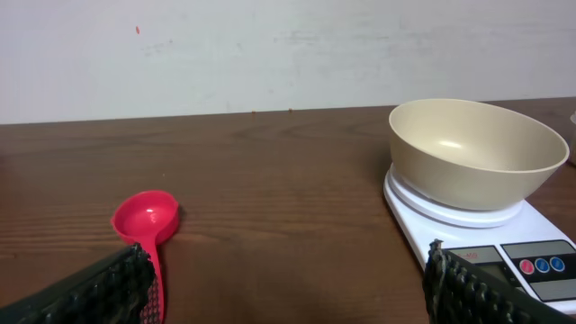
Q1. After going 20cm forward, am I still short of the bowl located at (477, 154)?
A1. Yes.

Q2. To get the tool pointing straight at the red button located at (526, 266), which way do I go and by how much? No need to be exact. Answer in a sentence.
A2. To aim the arm at the red button located at (526, 266), jog it 21cm to the right and 13cm down.

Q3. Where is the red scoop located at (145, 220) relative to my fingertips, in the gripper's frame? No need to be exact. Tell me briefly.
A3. It's 16cm to the left, 13cm down and 20cm forward.

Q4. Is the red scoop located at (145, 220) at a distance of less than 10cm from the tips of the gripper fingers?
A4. No.

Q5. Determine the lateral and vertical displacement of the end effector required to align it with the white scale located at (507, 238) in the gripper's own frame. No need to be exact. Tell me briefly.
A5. Shift 21cm to the right and 12cm down.

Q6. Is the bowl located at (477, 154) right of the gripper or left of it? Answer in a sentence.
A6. To reach the bowl located at (477, 154), the hand has to go right.

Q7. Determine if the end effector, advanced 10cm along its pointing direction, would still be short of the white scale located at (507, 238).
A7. Yes.

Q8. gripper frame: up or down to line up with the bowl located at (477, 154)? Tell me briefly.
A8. Move the gripper down.

